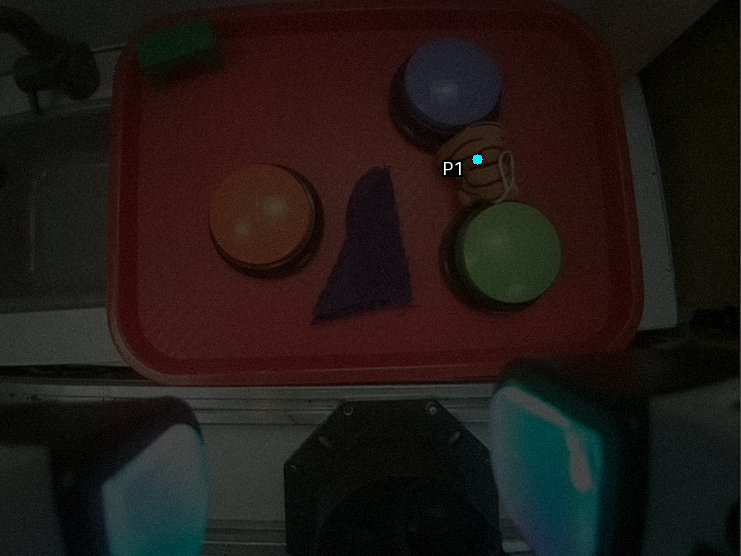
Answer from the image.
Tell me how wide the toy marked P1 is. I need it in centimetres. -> 4 centimetres.
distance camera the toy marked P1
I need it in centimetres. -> 26 centimetres.
